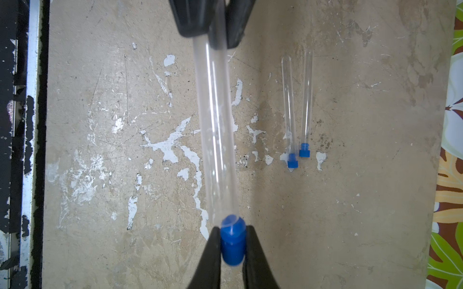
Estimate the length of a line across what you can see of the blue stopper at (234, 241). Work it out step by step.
Actual span ~ 1.2 cm
Endpoints: (221, 242), (245, 241)
Span in the image = sqrt((245 - 221)**2 + (242 - 241)**2) = 24 px
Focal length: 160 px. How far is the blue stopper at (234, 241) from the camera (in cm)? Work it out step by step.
Distance = focal length * actual span / span in the image = 160 * 1.2 / 24 = 8.0 cm
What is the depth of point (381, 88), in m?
0.31
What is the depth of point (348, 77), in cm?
28.5
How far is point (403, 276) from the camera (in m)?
0.35
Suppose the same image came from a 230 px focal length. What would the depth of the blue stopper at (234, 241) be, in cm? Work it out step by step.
Distance = focal length * actual span / span in the image = 230 * 1.2 / 24 = 11.5 cm
